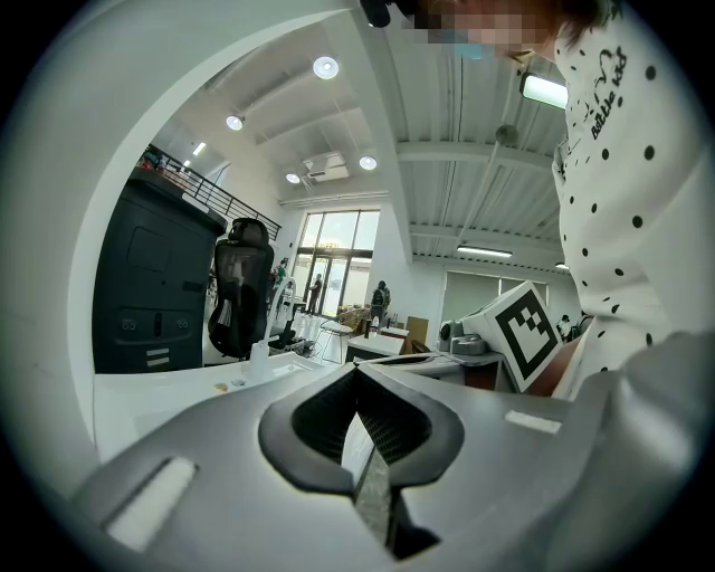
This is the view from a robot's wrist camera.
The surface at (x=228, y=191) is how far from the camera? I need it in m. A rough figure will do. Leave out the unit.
4.3
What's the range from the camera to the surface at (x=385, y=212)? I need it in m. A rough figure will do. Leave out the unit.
5.4
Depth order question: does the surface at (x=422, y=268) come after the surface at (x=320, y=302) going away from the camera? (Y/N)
N
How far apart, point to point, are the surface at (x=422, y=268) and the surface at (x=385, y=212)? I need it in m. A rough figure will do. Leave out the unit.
2.3
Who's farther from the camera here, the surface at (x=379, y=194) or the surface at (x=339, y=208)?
surface at (x=339, y=208)
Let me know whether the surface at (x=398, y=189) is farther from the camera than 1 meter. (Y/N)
Y
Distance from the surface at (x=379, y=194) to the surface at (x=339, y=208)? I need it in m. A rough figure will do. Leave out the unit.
1.7
